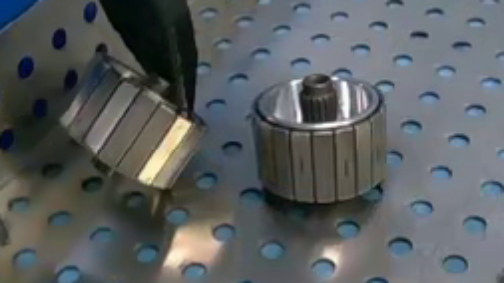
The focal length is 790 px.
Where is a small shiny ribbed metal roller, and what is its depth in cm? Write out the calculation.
Position in the image: (317, 124)
Opposite edges: (255, 138), (385, 138)
Span in pixels = 385 - 255 = 130 px
True span ≈ 3.5 cm
Depth = focal length · true span / span in pixels = 790 · 3.5 / 130 = 21.3 cm
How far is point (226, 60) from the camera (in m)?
0.269
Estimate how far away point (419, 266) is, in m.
0.207
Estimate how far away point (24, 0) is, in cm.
22.4
